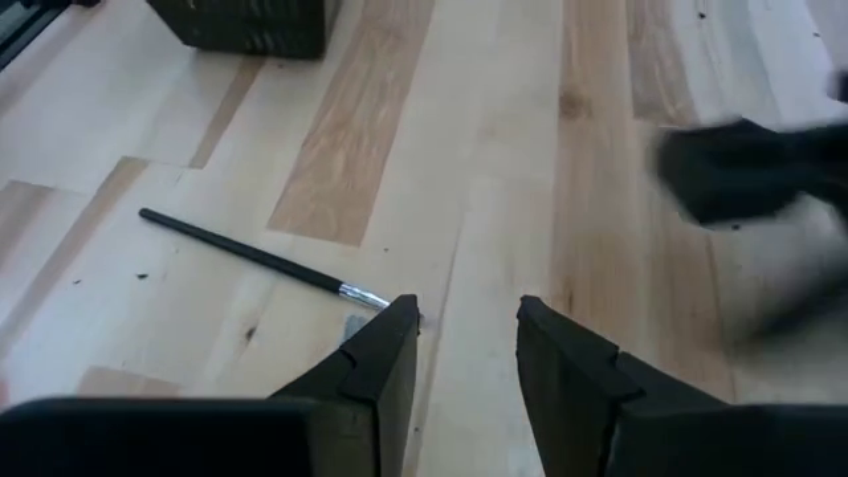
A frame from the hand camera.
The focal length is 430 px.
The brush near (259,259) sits 12 cm from the gripper's fingertips.
